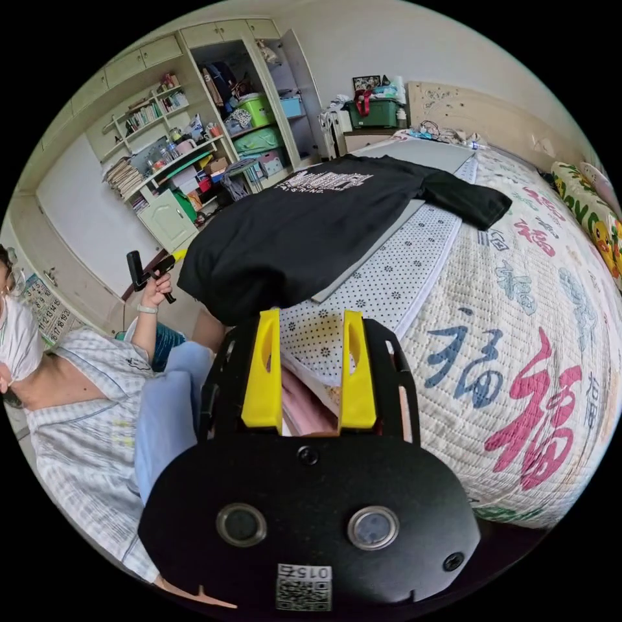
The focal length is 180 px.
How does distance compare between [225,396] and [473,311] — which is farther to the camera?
[473,311]

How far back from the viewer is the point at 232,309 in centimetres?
29.8

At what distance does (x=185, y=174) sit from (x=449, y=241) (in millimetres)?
2515

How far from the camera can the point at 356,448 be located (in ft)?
0.150

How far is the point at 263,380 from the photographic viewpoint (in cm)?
7.2

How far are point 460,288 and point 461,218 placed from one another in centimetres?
17.7

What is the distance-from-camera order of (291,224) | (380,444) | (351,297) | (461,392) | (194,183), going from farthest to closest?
(194,183)
(291,224)
(351,297)
(461,392)
(380,444)

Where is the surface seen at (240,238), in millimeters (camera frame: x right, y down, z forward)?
(-142, -154, 335)

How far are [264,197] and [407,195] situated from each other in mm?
379

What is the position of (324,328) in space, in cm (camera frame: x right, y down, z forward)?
(1.5, 1.5, 20.0)

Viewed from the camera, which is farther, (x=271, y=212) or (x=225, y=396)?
(x=271, y=212)

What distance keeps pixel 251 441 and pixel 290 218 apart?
36.6 cm

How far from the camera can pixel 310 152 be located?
7.170ft

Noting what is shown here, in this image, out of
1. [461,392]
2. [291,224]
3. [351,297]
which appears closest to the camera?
[461,392]

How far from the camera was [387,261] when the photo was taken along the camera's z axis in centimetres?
22.5

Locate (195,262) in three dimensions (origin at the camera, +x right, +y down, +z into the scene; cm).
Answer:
(-27.4, -12.5, 37.6)

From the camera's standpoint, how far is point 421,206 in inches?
11.06

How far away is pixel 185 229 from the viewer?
160.5 centimetres

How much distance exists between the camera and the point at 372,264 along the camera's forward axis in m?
0.227

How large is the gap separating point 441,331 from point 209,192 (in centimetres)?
271.7

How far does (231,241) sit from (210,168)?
2.114 metres

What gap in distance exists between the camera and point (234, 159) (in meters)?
1.509

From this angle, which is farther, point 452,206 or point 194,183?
point 194,183
